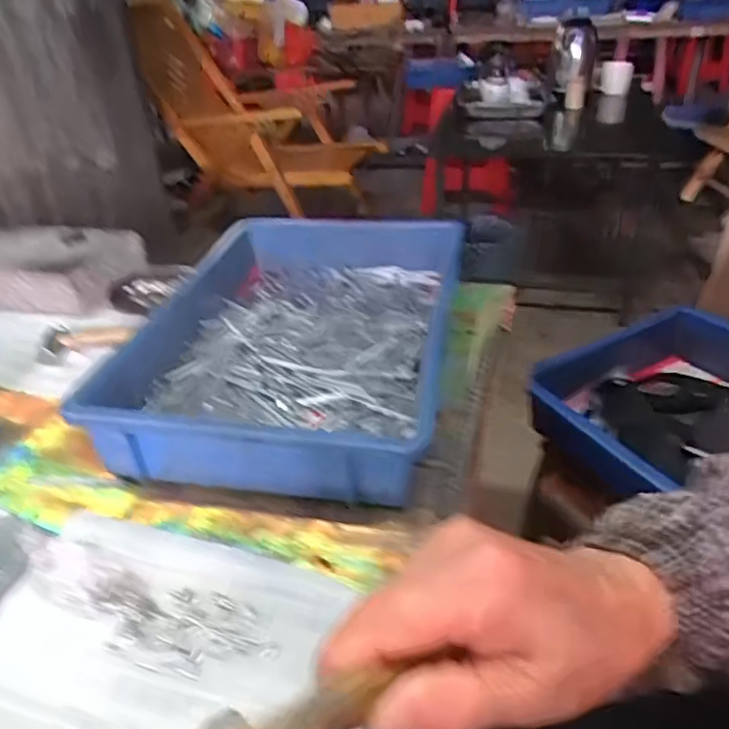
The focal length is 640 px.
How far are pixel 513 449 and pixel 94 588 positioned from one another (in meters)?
1.087

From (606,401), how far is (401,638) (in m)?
0.602

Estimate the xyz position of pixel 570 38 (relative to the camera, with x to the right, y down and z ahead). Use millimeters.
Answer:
(530, -837, 1631)

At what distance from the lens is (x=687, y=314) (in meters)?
0.773

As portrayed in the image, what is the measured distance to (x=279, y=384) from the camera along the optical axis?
62.7cm

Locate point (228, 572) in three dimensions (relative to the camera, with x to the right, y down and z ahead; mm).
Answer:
(-96, 147, 450)

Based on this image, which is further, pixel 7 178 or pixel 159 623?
pixel 7 178

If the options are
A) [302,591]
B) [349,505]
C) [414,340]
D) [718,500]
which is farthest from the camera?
[414,340]

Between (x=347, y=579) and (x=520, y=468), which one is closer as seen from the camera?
(x=347, y=579)

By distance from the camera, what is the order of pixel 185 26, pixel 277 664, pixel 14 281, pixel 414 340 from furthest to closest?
pixel 185 26
pixel 14 281
pixel 414 340
pixel 277 664

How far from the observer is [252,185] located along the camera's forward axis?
91.43 inches

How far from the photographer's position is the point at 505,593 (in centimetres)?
20.0

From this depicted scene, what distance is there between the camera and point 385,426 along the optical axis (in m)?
0.573

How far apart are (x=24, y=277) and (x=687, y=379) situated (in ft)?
2.772

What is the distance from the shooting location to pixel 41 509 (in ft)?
1.710

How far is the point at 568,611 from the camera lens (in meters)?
0.210

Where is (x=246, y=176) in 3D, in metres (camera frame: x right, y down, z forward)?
(-0.428, -0.679, 2.295)

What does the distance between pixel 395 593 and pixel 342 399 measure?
15.35 inches

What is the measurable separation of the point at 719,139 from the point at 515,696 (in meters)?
2.604

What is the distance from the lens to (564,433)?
0.759 meters

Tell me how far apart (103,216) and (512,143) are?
4.156ft

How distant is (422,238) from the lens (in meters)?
0.819

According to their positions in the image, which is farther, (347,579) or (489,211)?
(489,211)
